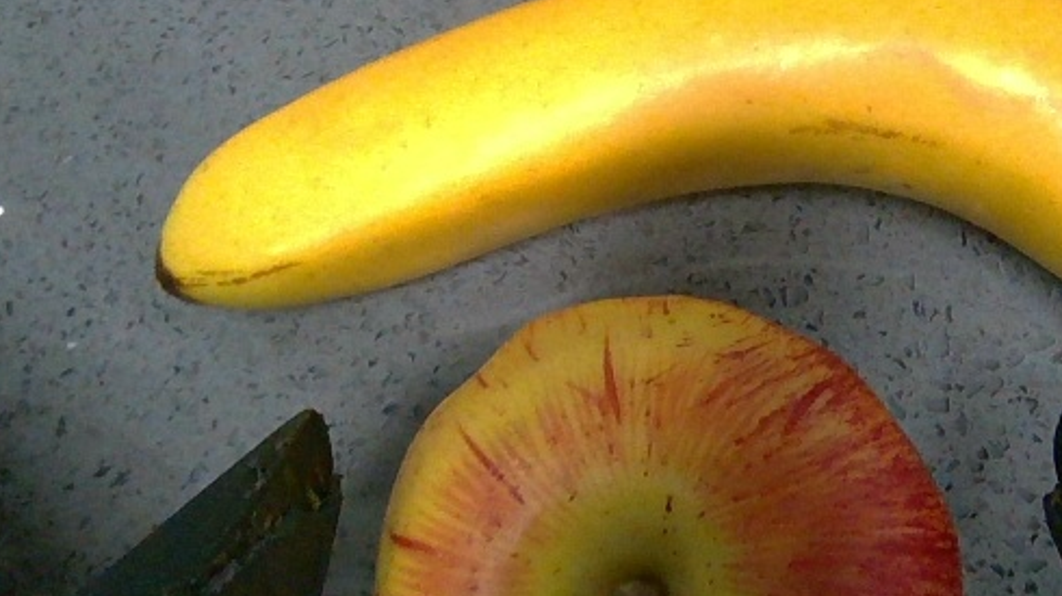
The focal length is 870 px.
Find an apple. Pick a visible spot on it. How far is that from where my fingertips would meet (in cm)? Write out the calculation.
Where the fingertips would meet: pixel (673, 420), depth ≈ 10.2 cm
Apple: pixel (670, 540), depth ≈ 8.7 cm
Ahead = object depth − fingertip depth = 8.7 − 10.2 = -1.5 cm
Right of the fingertips ≈ -0.1 cm
Down from the fingertips ≈ 0.9 cm
Straight-line distance = √(ahead² + right² + down²) = √((-1.5)² + (-0.1)² + 0.9²) = 1.8 cm
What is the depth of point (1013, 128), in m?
0.130
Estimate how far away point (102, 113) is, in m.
0.199
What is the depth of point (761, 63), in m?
0.136
